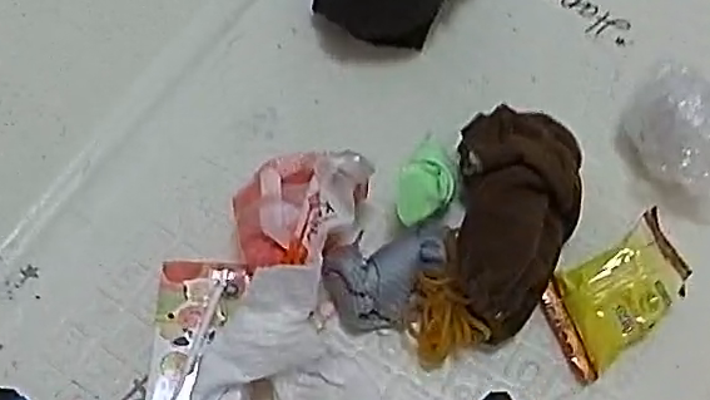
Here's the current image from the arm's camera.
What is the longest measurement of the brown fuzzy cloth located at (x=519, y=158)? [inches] 4.6 inches.
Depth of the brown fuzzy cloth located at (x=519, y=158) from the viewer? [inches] 14.7 inches.
